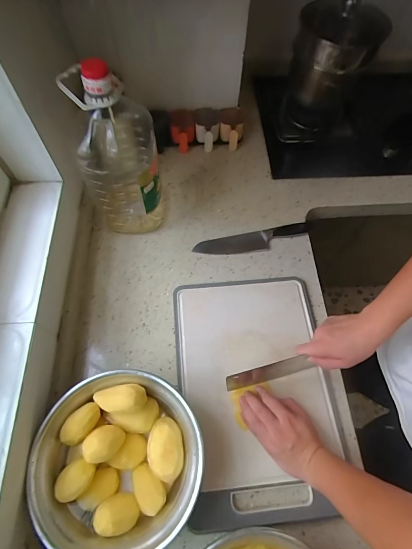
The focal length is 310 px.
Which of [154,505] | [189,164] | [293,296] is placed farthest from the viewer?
[189,164]

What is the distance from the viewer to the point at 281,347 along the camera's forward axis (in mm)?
610

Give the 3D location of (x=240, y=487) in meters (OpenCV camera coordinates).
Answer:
(0.058, 0.356, 0.520)

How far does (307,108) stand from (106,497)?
984 millimetres

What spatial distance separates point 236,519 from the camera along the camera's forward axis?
492 mm

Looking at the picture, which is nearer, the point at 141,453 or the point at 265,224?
the point at 141,453

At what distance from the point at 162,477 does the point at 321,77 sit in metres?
0.905

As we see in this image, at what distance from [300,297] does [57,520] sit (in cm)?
56.0

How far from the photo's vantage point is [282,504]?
514 mm

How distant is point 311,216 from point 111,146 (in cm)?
52.6

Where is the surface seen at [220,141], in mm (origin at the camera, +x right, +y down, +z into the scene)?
(40, -373, 869)

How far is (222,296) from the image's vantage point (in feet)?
2.176

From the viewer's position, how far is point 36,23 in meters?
0.621

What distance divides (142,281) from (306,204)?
18.12 inches

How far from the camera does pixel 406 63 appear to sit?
104.9 centimetres

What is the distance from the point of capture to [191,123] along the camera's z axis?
2.812ft

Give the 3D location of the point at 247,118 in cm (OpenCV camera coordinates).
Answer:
(11.6, -44.2, 88.2)

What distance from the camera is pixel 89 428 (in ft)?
1.626

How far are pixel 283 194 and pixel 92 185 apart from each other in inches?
18.65

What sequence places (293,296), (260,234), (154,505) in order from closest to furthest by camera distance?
(154,505)
(293,296)
(260,234)

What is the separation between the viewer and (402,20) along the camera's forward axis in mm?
995

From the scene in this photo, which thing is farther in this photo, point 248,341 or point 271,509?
point 248,341

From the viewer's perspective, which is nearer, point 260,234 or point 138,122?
point 138,122
